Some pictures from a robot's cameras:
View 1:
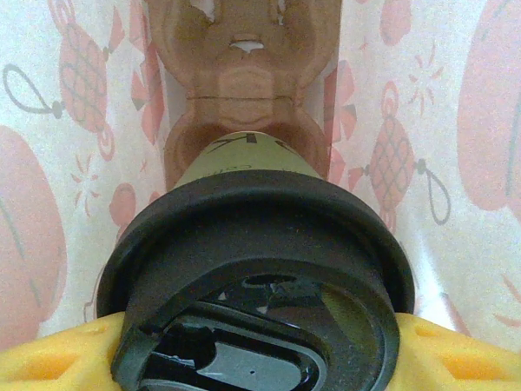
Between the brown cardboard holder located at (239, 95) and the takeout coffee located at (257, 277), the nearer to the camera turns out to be the takeout coffee.
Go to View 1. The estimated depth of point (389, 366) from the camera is 8.1 centimetres.
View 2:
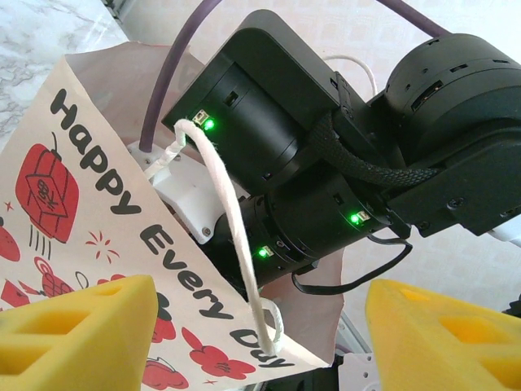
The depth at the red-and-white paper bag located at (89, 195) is 17.1 centimetres.
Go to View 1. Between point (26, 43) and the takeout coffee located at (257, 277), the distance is 8.3 centimetres.
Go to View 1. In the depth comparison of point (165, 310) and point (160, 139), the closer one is point (165, 310).
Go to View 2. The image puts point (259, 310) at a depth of 14.8 centimetres.
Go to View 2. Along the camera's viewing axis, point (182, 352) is 20.9 centimetres out.
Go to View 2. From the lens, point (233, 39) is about 11.7 centimetres away.
